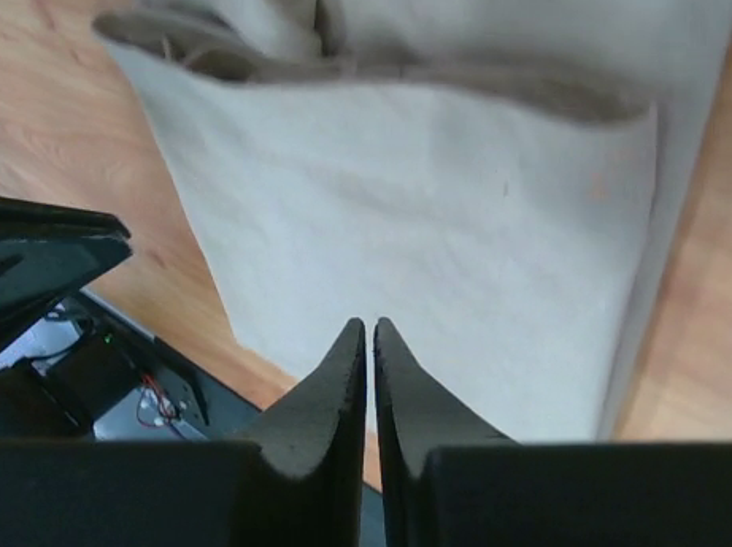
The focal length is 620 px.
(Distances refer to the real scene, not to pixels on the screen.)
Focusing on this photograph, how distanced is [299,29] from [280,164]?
57 millimetres

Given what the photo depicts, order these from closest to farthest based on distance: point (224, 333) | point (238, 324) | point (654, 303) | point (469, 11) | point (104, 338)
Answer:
point (469, 11) → point (654, 303) → point (238, 324) → point (224, 333) → point (104, 338)

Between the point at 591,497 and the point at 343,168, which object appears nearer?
the point at 591,497

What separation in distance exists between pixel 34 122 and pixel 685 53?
407mm

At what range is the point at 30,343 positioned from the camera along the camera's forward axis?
62.1 cm

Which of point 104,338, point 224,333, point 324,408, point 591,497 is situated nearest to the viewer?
point 591,497

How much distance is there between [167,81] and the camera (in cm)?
22.5

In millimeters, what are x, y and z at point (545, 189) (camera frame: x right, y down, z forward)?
(46, -22, 158)

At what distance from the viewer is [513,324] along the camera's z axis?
0.203m

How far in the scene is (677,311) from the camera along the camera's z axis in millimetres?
181

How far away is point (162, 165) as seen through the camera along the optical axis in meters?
0.328

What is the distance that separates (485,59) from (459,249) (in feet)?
0.195

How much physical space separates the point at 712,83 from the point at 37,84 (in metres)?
0.371

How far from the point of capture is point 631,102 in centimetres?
14.5

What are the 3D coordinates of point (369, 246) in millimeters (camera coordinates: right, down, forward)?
(1, -10, 227)

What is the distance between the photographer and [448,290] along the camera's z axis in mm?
213

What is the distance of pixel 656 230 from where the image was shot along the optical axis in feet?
0.545

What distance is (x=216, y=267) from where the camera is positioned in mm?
317

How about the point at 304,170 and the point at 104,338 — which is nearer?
the point at 304,170

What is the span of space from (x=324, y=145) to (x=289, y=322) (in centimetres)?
12.9

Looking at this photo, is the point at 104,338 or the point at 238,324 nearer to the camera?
the point at 238,324

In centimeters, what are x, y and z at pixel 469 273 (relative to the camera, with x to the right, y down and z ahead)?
(3.4, 0.0, 20.1)

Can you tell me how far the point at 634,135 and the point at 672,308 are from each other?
68 millimetres
